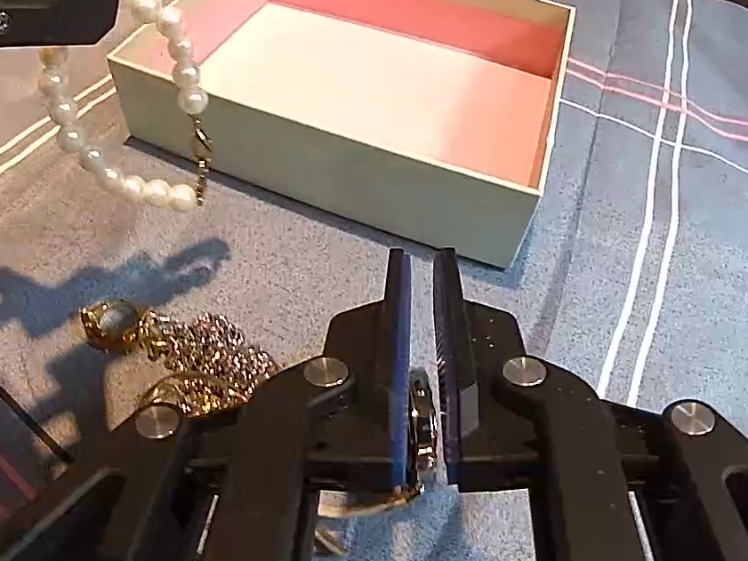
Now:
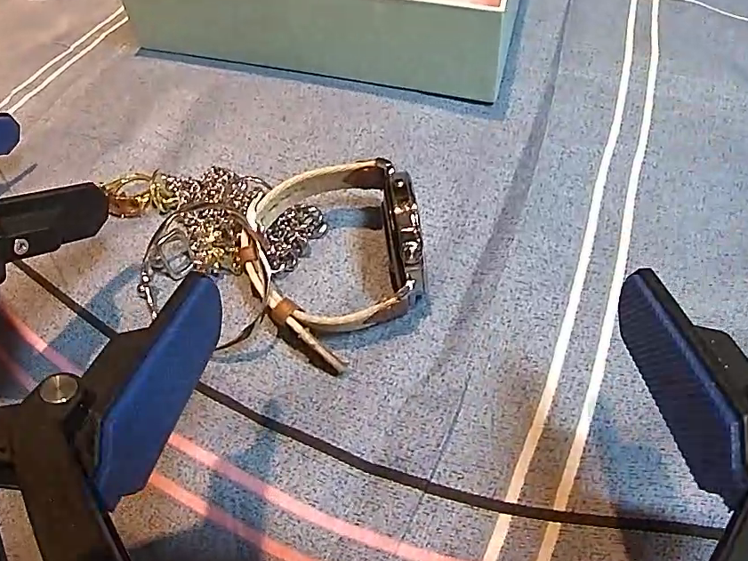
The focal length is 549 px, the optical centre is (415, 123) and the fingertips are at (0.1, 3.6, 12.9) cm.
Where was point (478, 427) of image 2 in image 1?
out of view
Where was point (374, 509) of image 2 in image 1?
out of view
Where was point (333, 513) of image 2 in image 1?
out of view
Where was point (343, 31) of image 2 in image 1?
[357, 175]
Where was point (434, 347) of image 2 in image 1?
[432, 534]
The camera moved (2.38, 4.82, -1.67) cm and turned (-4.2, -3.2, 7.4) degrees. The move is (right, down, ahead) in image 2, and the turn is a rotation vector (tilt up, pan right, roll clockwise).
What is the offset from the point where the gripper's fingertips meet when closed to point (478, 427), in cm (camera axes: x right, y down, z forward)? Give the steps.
In image 1: out of view, so can't triangulate
Depth ≈ 14.1 cm
Right of the camera ≈ 1.8 cm
Down from the camera ≈ 8.8 cm
From the fingertips = (right, down, depth) - fingertips = (1.8, 8.8, 14.1) - (0.1, 3.6, 12.9) = (1.7, 5.2, 1.2) cm
Would the fingertips close on that exact spot? no
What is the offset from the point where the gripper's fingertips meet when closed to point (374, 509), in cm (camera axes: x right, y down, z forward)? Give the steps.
In image 1: out of view, so can't triangulate
Depth ≈ 12.1 cm
Right of the camera ≈ -1.1 cm
Down from the camera ≈ 10.5 cm
From the fingertips = (right, down, depth) - fingertips = (-1.1, 10.5, 12.1) - (0.1, 3.6, 12.9) = (-1.2, 6.9, -0.8) cm
Would the fingertips close on that exact spot? no
